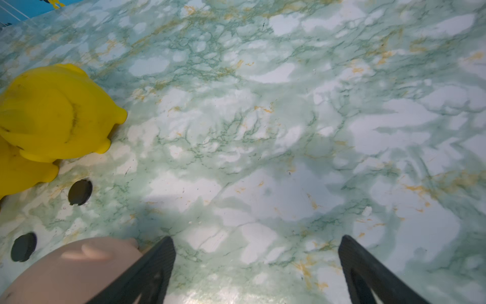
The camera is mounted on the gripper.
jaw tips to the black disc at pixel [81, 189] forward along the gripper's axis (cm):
12.8
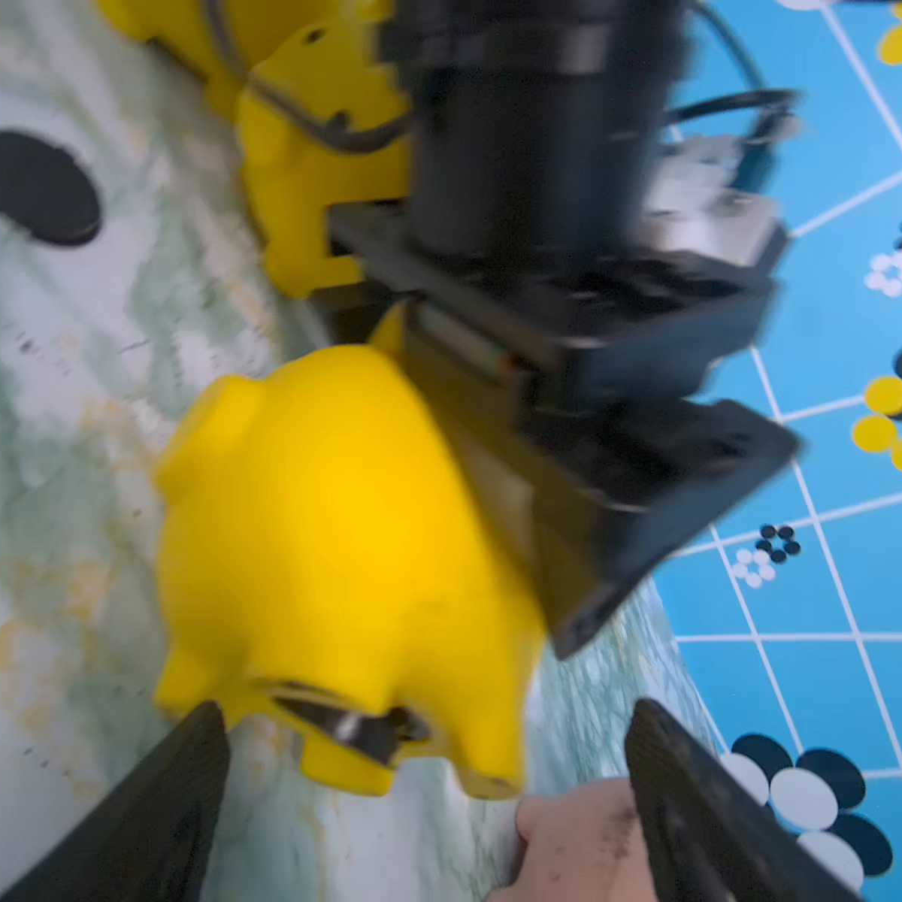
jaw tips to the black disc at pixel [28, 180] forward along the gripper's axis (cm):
11.0
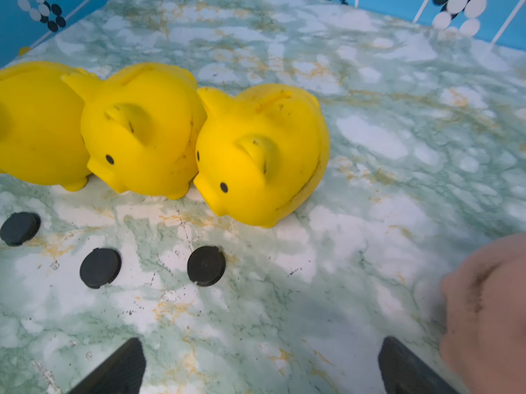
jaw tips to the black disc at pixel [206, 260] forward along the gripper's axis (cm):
12.1
